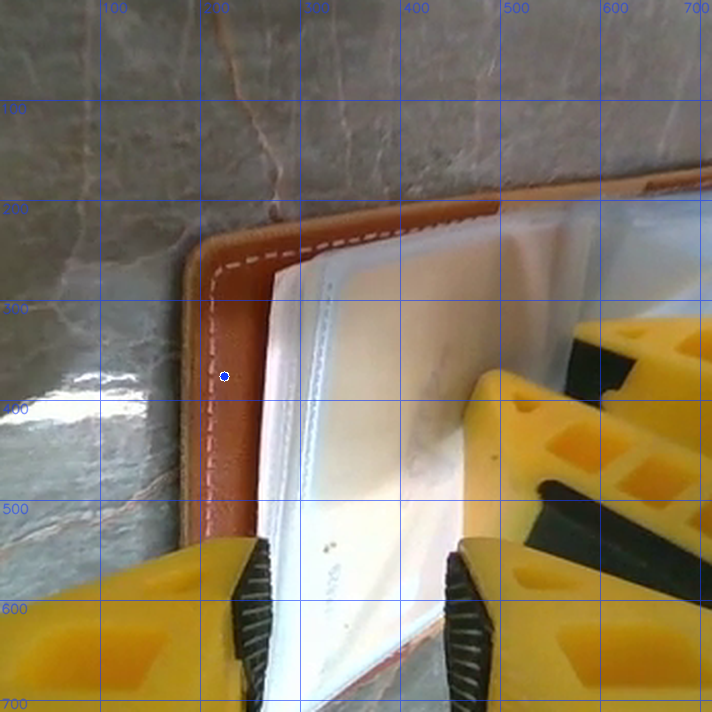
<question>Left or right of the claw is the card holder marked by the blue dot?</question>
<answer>left</answer>
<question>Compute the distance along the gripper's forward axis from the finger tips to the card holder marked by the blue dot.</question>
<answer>3 centimeters</answer>
